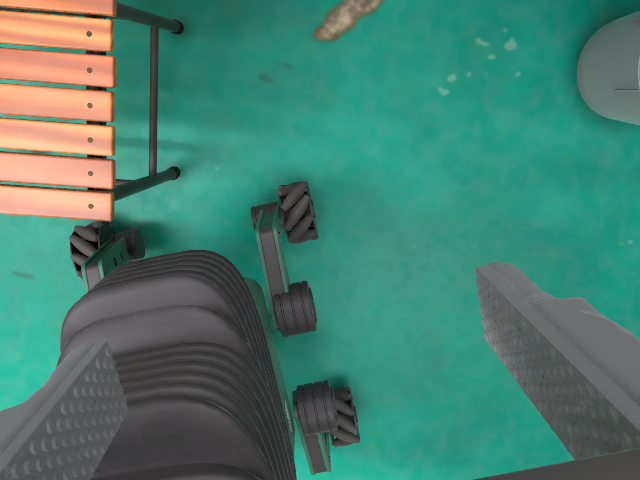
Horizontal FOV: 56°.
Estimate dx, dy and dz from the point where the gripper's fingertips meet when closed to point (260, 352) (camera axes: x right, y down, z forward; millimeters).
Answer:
(-81, 135, 707)

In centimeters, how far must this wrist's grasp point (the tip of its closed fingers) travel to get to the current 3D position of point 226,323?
60.6

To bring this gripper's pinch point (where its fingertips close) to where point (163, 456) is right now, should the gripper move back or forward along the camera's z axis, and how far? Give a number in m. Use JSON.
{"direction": "forward", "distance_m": 0.435}

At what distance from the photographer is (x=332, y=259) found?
1286 mm

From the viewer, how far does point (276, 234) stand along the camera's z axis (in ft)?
3.390

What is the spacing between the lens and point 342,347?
1333 mm

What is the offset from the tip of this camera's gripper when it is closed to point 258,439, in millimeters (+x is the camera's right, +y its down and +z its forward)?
(-60, 185, 470)

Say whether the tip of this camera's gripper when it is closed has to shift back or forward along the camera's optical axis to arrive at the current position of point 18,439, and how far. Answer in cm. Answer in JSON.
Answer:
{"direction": "back", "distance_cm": 5.4}

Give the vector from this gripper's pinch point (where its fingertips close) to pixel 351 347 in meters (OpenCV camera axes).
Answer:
(0.076, 0.206, 1.151)

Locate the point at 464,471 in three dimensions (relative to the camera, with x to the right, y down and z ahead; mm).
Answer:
(337, 539, 1414)

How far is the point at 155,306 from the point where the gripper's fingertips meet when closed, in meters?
0.632

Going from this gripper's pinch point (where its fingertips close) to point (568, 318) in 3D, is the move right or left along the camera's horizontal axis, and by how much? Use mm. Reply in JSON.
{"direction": "right", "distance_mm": 60}

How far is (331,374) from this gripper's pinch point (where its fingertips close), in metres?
1.196

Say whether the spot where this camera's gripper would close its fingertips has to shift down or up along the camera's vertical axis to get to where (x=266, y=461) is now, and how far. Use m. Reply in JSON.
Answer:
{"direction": "down", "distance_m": 0.210}

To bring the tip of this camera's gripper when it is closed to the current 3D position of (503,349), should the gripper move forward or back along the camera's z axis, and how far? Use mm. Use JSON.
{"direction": "back", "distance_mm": 20}

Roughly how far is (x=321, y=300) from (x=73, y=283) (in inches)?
20.72

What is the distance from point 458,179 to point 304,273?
376 millimetres

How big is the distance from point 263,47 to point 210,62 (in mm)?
108

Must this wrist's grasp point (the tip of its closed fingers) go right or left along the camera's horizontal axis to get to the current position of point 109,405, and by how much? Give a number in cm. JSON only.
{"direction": "left", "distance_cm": 5.3}

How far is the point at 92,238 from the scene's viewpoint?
45.51 inches
